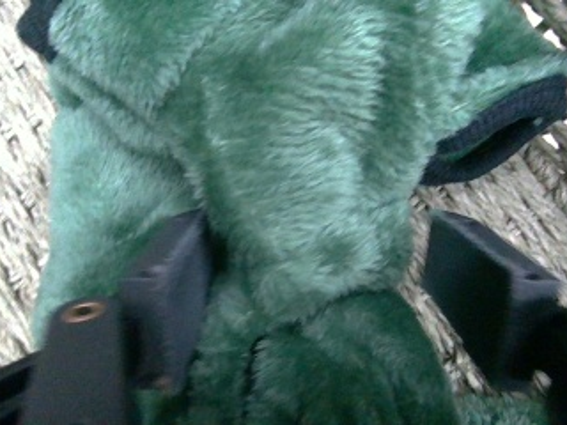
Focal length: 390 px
**Question:** How far does the surface at column 310, row 365 lie from the point of view of this shot? A rough figure will do.
**Answer:** Roughly 77 millimeters

**Question:** Say how far the green plush garment located at column 282, row 177 is from the surface at column 78, row 280. A rough figure will do.
**Answer:** Roughly 54 millimeters

**Question:** Depth reading at the green plush garment located at column 282, row 177? A rough figure will do.
**Answer:** Roughly 88 millimeters

**Question:** Looking at this photo, what's the depth of the surface at column 548, row 312? A rough figure will do.
**Answer:** Roughly 66 millimeters

**Question:** Estimate how far from the lens the surface at column 303, row 45 is. A rough figure will do.
**Answer:** Roughly 84 millimeters

**Question:** Give me the depth of the surface at column 369, row 252. A rough figure will do.
**Answer:** Roughly 89 millimeters

